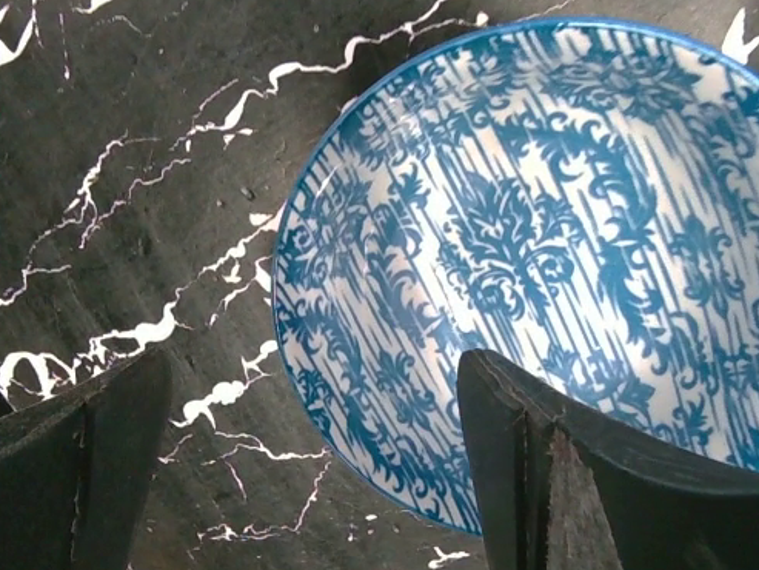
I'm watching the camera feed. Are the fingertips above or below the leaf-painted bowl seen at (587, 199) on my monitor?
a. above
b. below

b

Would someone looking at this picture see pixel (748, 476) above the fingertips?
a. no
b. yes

a

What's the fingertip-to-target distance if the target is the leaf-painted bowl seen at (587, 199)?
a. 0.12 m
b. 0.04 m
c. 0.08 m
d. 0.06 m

c

